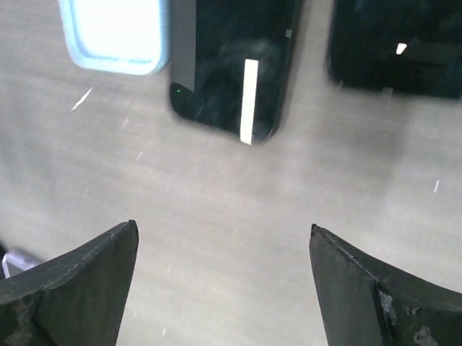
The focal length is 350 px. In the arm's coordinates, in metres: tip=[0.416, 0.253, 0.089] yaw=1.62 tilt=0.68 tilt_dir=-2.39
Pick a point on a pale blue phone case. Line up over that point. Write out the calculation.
Pale blue phone case: at (114, 28)
Spot straight below the gripper: (278, 182)
Offset right in the image ≈ -0.108 m
Offset up in the image ≈ 0.086 m
Image right, in the arm's axes = (cos(yaw), sin(yaw)) = (cos(1.62), sin(1.62)) = (-0.049, 0.999)
Image up, in the arm's axes = (-sin(yaw), cos(yaw)) = (-0.999, -0.049)
Move = offset right * image right + offset up * image up = -0.108 * (-0.049, 0.999) + 0.086 * (-0.999, -0.049) = (-0.081, -0.112) m
Goal = tip + move = (0.416, 0.253) + (-0.081, -0.112) = (0.335, 0.141) m
Distance to move = sqrt((-0.081)^2 + (-0.112)^2) = 0.138 m
Lined up before moving (within 0.02 m)? 0.138 >= 0.02, so no
